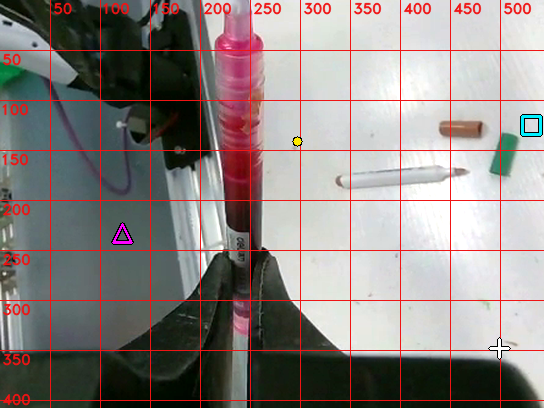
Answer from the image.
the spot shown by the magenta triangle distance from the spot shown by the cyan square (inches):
19.7
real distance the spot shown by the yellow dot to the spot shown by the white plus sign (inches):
10.1
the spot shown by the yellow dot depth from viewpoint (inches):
19.0
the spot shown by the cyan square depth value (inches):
13.9
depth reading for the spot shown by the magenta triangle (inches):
25.5
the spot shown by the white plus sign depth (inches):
13.8
